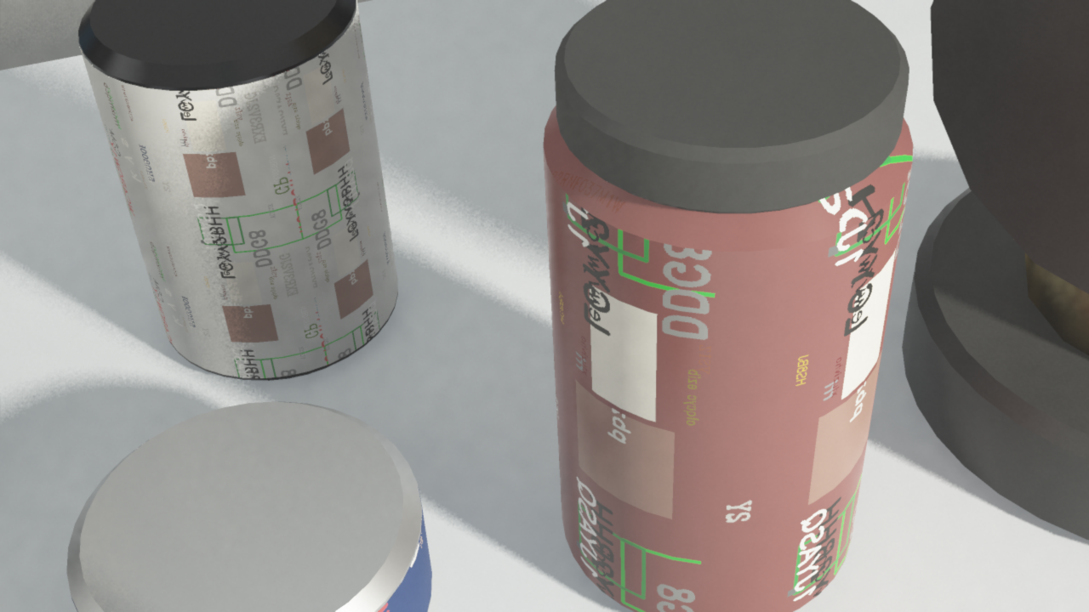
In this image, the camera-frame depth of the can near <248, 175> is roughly 36.7 centimeters.
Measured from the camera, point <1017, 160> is 33.1 centimeters away.
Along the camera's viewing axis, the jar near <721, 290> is 26.8 centimeters out.
